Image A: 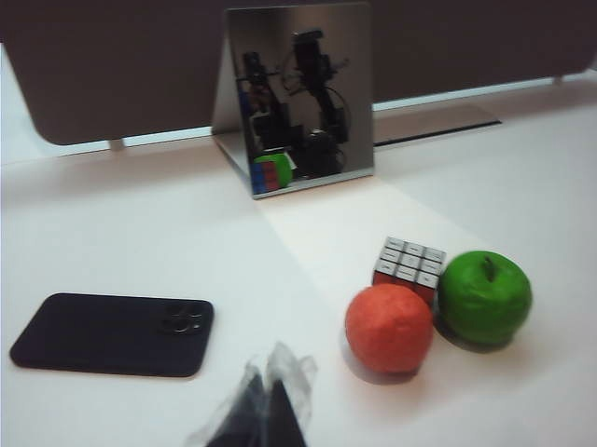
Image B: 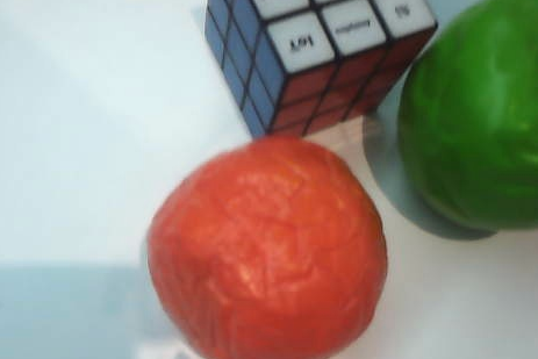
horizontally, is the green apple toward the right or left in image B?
right
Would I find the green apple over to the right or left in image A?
right
